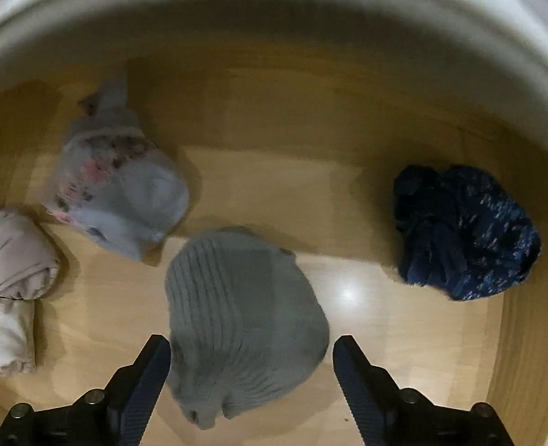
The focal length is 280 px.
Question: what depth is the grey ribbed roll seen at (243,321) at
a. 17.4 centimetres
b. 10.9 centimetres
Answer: b

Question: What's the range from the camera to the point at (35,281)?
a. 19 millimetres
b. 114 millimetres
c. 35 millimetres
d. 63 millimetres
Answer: b

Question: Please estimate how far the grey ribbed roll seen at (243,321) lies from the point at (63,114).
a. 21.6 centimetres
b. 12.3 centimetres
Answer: a

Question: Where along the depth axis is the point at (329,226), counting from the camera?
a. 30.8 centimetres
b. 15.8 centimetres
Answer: b

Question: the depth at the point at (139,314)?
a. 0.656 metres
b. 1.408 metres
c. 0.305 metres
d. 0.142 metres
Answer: d

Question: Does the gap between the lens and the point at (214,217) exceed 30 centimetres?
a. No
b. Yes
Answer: a

